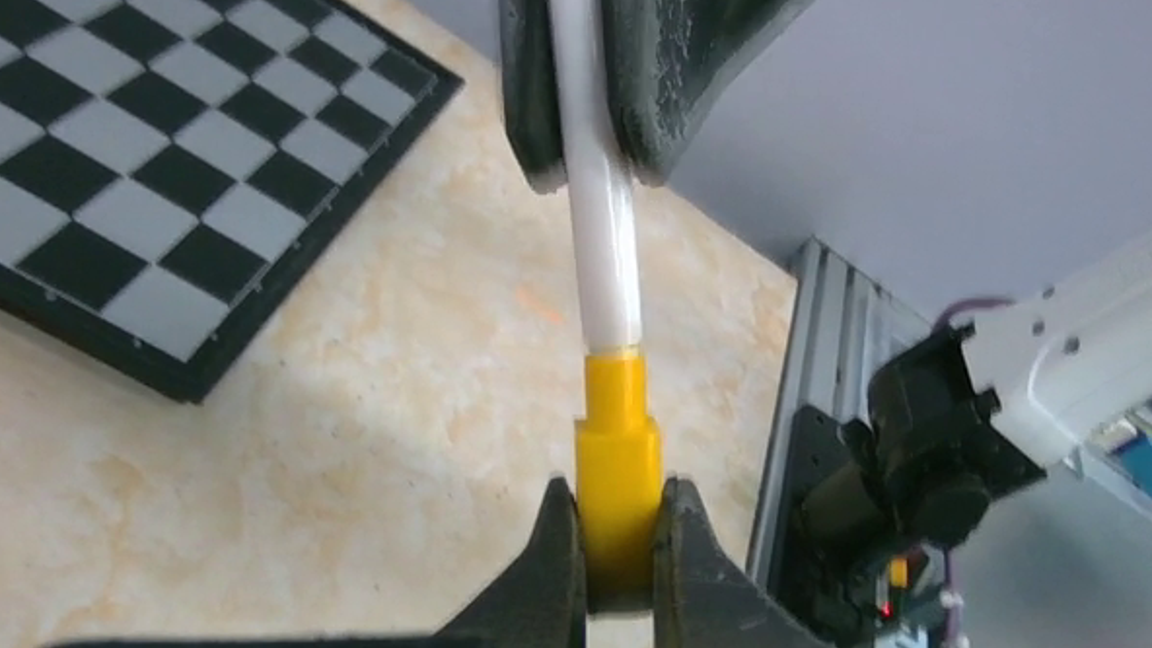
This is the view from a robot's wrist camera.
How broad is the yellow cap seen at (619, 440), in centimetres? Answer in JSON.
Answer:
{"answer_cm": 1.2}
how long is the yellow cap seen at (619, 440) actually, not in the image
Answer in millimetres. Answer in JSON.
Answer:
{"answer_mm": 38}
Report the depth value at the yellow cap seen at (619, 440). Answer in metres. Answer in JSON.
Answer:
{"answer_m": 0.123}
